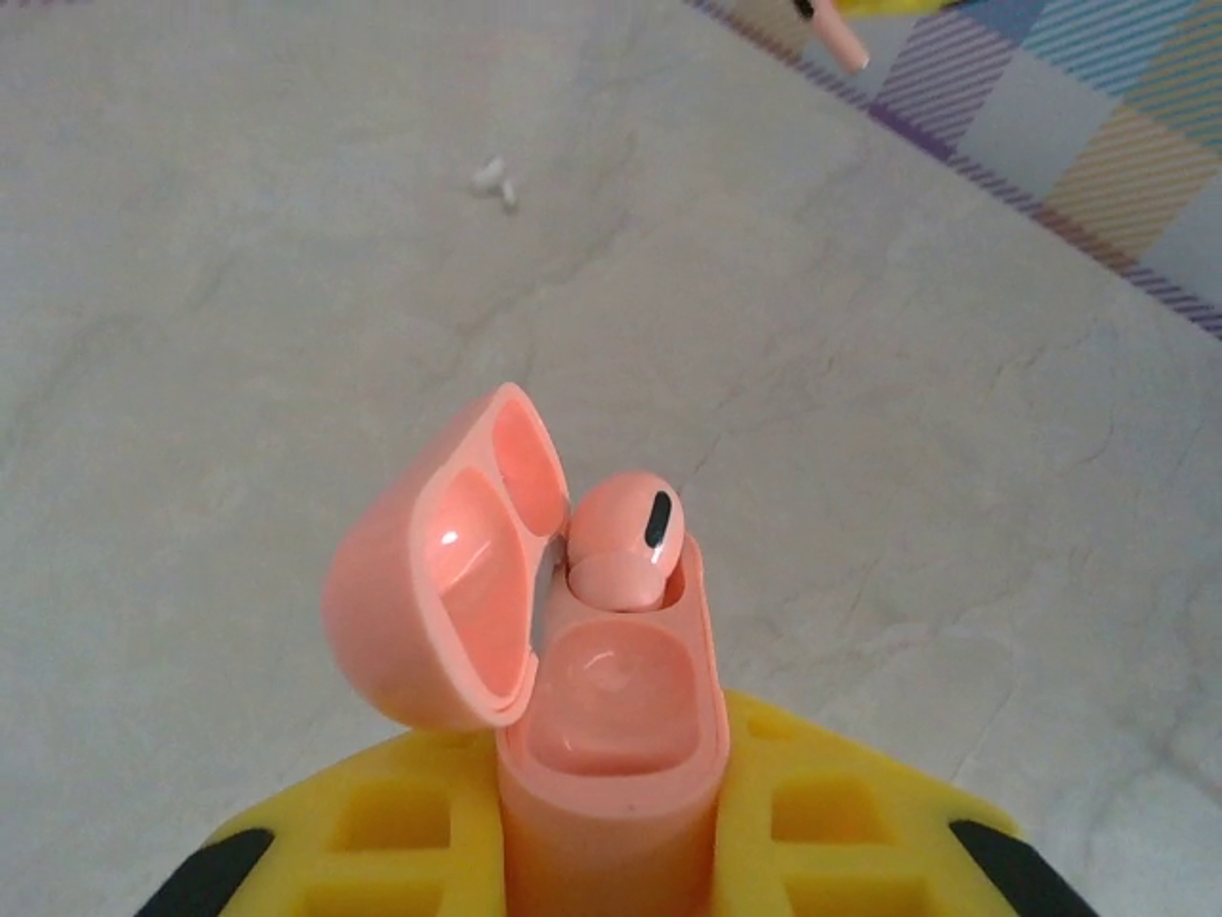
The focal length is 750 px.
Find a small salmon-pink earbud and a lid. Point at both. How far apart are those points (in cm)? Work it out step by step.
Small salmon-pink earbud: at (625, 530), depth ≈ 9.1 cm
Lid: at (430, 583), depth ≈ 5.7 cm
Gap in the image plane ≈ 1.6 cm
Depth gap = 9.1 − 5.7 = 3.4 cm
Distance = √(gap in the image plane² + depth gap²) = √(1.6² + 3.4²) = 3.8 cm
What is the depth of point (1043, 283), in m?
0.513
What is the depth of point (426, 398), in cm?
31.2
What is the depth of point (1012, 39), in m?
0.600
